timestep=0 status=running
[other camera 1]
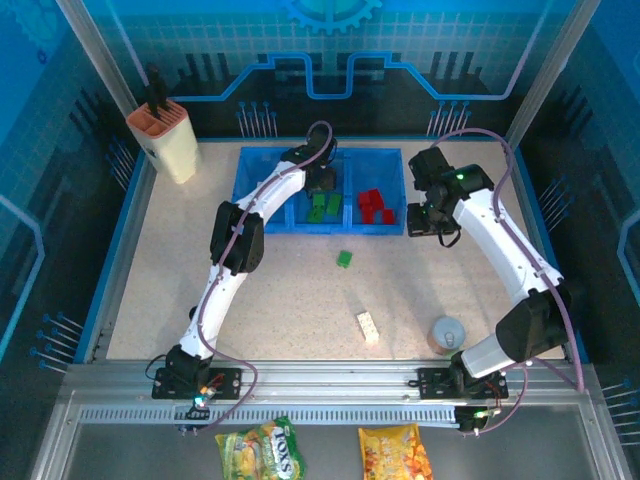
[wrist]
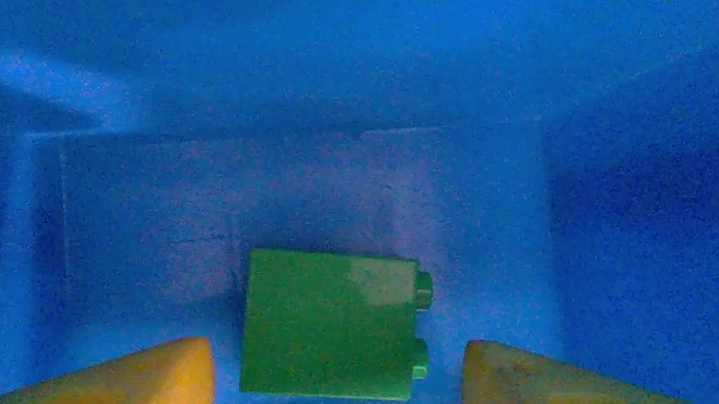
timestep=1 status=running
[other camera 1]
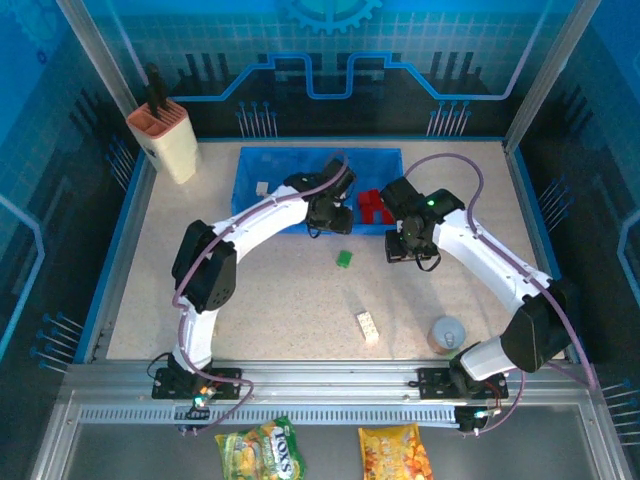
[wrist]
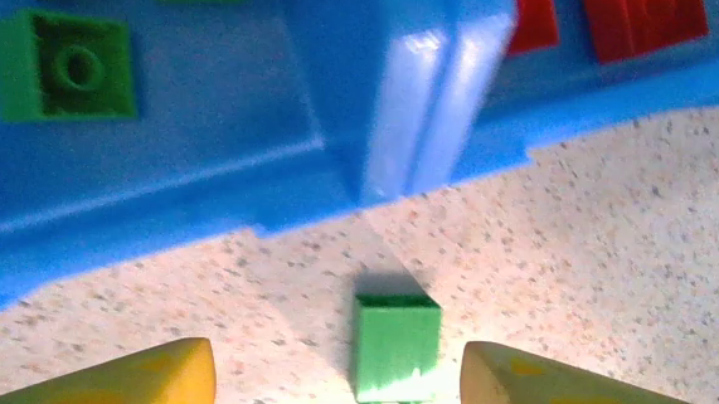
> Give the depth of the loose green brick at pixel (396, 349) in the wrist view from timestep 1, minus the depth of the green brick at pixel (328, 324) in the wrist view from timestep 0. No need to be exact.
7 centimetres
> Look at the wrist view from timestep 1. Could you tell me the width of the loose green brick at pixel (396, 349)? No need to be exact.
3 centimetres
